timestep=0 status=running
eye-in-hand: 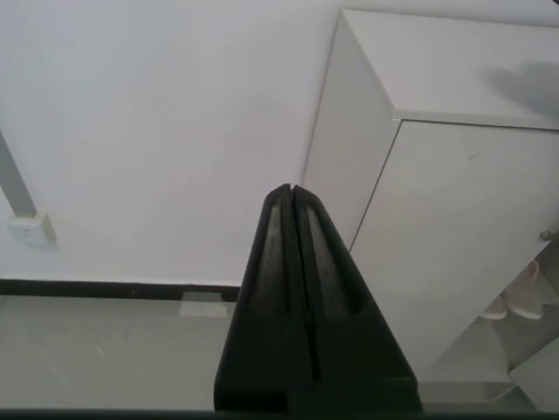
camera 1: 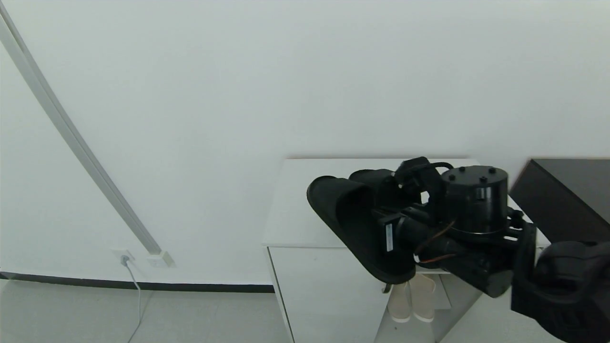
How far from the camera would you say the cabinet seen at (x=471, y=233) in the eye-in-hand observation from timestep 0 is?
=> 35 cm
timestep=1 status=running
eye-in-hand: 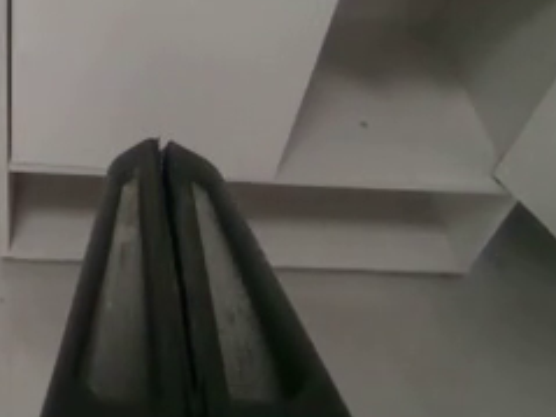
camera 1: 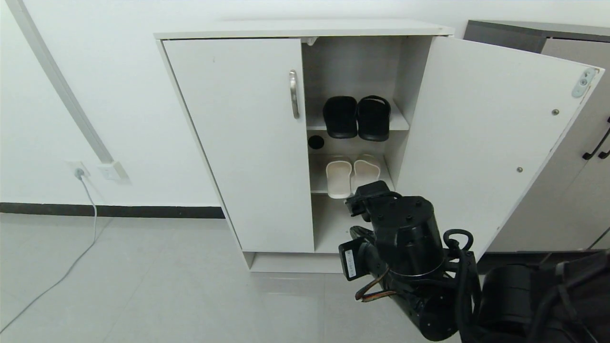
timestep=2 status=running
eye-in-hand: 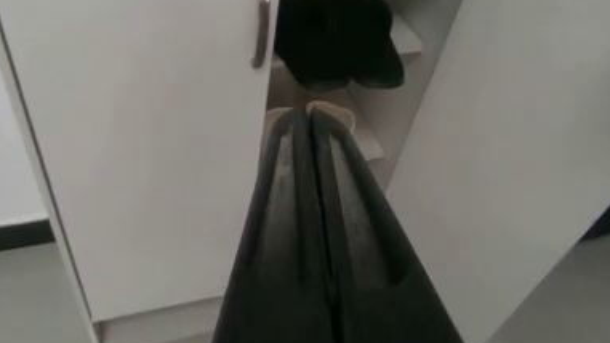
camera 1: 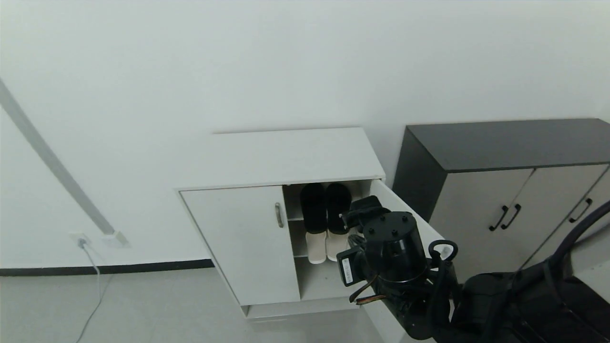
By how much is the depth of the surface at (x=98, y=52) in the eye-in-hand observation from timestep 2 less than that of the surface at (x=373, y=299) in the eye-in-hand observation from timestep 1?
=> 32 cm
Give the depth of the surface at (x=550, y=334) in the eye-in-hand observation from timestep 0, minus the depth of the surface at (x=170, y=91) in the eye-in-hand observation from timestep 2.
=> 19 cm
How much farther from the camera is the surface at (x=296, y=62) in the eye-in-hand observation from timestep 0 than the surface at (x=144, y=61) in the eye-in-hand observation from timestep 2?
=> 8 cm
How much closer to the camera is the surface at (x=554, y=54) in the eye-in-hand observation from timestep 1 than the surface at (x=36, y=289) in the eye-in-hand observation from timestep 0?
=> 14 cm
